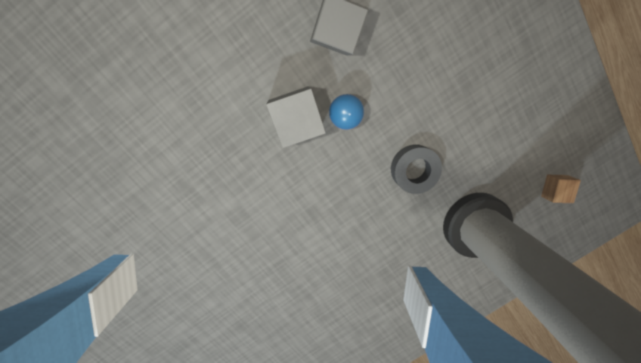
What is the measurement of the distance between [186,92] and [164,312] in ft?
0.987

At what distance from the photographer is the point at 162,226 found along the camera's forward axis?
43.8 cm

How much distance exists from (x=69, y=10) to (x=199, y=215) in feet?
0.837

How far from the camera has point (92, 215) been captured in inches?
16.72

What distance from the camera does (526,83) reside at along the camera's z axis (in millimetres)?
424

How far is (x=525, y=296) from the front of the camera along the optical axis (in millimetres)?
326

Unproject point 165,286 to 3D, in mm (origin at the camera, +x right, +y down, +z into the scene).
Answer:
(-207, 142, 465)

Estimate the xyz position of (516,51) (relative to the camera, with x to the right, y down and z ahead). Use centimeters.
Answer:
(23.2, -15.5, 41.0)

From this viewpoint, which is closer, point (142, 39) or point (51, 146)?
point (142, 39)

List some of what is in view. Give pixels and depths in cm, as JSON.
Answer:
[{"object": "ball", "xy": [346, 111], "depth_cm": 37.5}, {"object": "block", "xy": [295, 116], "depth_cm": 36.2}]

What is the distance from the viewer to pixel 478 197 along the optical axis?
451 millimetres

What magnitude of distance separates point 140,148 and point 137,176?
3.5cm

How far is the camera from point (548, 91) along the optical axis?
43.0cm

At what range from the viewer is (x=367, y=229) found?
46.6cm

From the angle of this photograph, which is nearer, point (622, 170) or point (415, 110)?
point (415, 110)

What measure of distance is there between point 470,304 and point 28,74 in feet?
2.082

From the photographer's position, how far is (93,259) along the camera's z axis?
0.443m

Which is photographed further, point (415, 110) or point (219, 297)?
point (219, 297)
